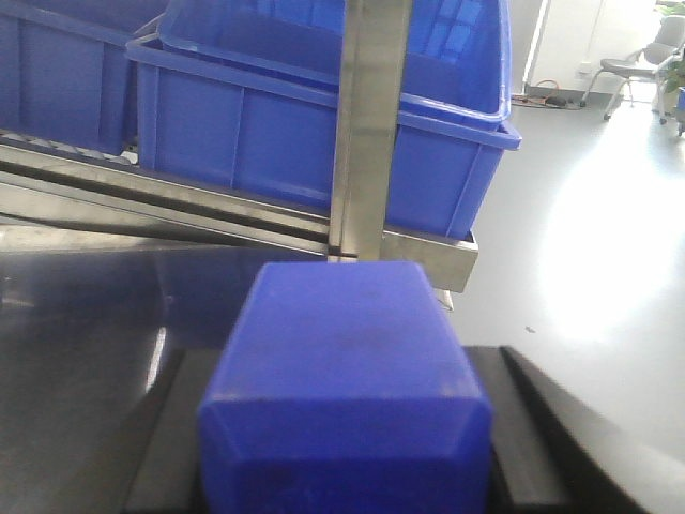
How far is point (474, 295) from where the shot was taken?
6.003ft

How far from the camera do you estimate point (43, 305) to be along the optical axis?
0.49 metres

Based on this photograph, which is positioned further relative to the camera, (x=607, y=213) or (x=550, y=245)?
(x=607, y=213)

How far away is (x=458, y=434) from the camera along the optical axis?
0.230ft

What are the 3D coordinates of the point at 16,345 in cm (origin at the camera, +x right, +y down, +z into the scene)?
(-26.8, 8.8, 43.9)

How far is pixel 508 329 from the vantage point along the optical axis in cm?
167.7

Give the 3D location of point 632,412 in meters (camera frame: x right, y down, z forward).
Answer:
(0.761, 0.459, 1.410)

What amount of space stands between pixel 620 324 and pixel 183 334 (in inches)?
65.21

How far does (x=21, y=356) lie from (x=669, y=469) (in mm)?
473

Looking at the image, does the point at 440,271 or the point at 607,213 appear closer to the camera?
the point at 440,271

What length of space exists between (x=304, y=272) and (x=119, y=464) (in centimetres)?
4.9

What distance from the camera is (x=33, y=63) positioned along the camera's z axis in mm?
655

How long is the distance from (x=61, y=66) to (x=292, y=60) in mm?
320

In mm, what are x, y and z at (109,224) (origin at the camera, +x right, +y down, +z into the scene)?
(-277, -17, 633)

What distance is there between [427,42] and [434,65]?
0.04m

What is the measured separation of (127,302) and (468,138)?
0.41 metres

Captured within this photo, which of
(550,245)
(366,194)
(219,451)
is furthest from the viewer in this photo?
(550,245)

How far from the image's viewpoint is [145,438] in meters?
0.08

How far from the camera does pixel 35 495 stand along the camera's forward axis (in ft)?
1.06

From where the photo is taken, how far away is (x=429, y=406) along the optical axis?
71 mm

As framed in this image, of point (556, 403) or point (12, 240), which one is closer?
point (556, 403)

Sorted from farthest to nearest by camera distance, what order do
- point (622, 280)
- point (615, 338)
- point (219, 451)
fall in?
point (622, 280)
point (615, 338)
point (219, 451)

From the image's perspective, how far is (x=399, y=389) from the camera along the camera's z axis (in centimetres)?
7.3
